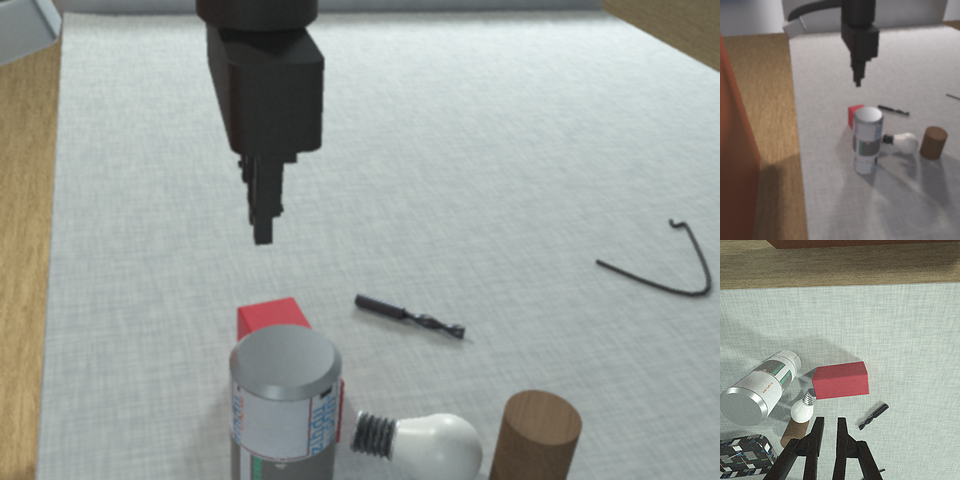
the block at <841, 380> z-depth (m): 0.219
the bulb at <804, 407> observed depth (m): 0.263
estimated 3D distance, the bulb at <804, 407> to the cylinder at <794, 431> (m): 0.057
